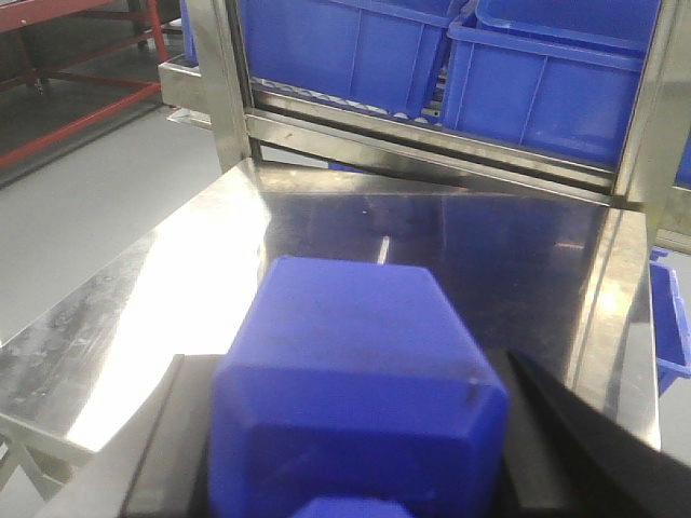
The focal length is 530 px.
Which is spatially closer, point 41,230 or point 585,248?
point 585,248

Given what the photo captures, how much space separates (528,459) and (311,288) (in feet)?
0.163

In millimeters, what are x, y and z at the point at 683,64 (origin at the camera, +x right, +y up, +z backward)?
(378, 198, -595)

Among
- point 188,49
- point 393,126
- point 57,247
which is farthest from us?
point 57,247

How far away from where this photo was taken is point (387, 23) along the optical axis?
80.4cm

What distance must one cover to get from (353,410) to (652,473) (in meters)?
0.040

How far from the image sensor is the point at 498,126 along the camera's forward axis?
0.780 meters

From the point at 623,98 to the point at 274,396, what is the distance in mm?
752

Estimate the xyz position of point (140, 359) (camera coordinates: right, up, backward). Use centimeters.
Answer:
(-18.5, -10.7, -49.0)

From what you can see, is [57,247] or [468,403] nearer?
[468,403]

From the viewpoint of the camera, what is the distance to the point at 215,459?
77mm

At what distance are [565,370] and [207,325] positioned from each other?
0.332 metres

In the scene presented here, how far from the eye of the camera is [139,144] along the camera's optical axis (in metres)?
2.828

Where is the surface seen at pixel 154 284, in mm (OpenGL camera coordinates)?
(-205, -46, -584)

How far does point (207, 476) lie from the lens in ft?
0.261

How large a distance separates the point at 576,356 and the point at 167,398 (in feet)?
1.496

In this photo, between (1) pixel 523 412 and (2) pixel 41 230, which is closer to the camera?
(1) pixel 523 412

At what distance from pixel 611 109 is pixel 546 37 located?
0.424ft

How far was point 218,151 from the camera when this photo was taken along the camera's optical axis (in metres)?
0.886

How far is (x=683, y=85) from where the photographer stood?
1.991 feet

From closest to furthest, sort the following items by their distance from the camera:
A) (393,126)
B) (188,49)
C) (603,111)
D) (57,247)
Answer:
(603,111), (393,126), (188,49), (57,247)

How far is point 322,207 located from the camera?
2.350 feet

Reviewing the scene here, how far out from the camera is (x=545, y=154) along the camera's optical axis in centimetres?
74.9
